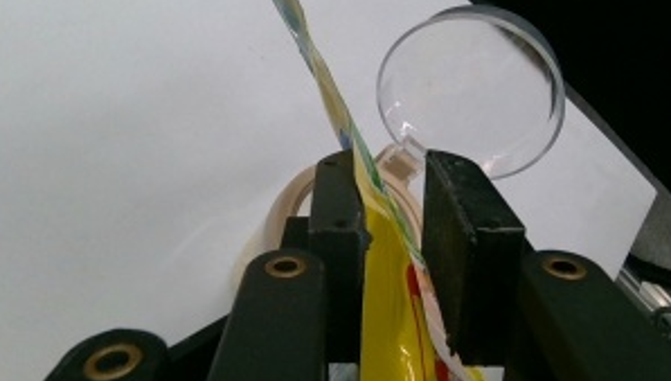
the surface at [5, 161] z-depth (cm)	27
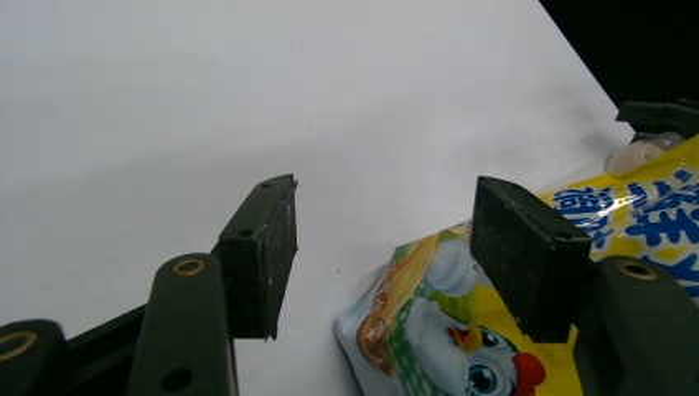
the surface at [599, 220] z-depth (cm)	12
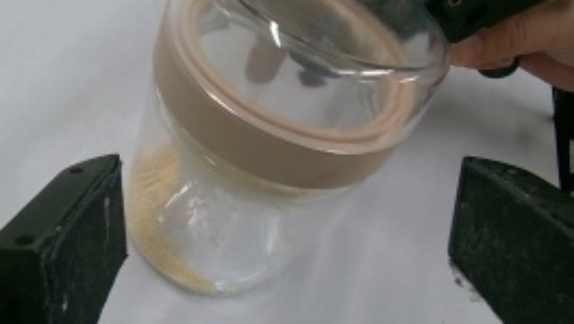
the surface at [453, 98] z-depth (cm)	34
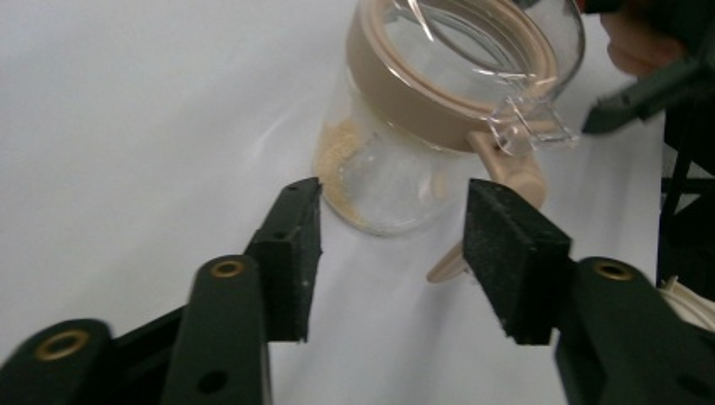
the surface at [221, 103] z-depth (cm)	21
